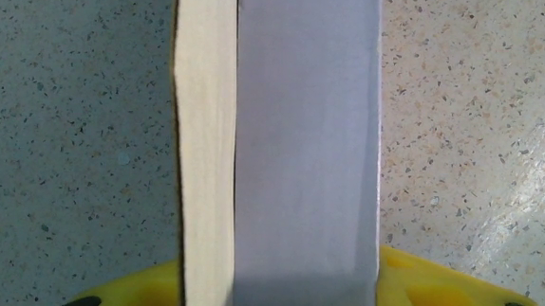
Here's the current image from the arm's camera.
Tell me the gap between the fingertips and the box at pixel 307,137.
0.040 m
